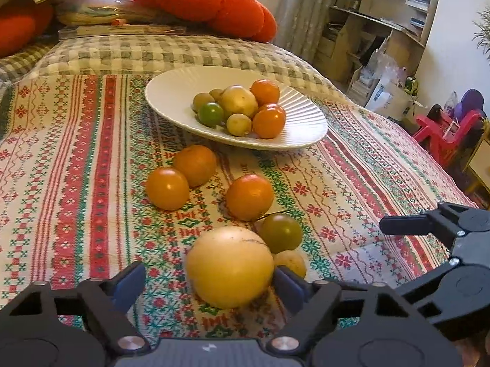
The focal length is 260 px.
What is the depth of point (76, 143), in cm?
25.7
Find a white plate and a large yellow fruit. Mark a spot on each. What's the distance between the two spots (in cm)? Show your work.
White plate: pixel (170, 92), depth ≈ 29.5 cm
Large yellow fruit: pixel (229, 264), depth ≈ 13.7 cm
Difference across the image ≈ 18.1 cm
Depth difference = 29.5 − 13.7 = 15.8 cm
Straight-line distance = √(difference across the image² + depth difference²) = √(18.1² + 15.8²) = 24.0 cm
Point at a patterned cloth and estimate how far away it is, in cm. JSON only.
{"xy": [54, 203], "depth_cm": 19.6}
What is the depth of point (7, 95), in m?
0.254
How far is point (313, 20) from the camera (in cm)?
170.7
